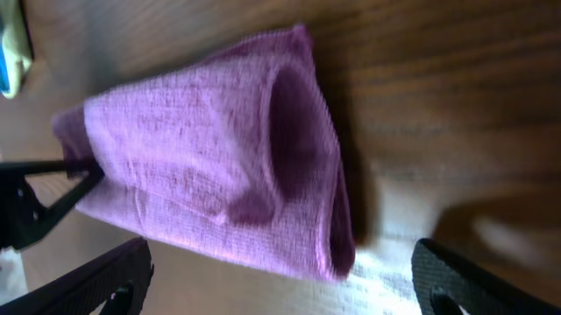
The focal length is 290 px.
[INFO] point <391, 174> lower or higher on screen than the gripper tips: higher
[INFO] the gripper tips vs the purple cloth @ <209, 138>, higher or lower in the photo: lower
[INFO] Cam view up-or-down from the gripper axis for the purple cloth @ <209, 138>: up
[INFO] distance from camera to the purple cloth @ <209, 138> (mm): 129
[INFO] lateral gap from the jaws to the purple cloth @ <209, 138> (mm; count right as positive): -31
